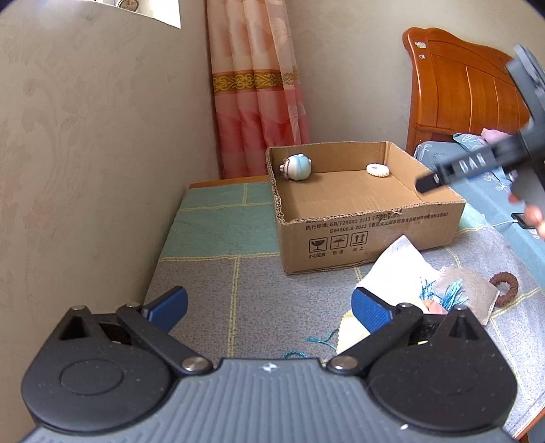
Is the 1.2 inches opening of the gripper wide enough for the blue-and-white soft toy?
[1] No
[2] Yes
[1] No
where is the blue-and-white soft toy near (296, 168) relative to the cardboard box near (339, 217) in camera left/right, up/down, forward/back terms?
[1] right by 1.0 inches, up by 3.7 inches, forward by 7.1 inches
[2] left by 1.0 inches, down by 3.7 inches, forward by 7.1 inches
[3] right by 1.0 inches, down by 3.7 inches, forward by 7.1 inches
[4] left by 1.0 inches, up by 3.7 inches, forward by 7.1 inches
[4] left by 1.0 inches, up by 3.7 inches, forward by 7.1 inches
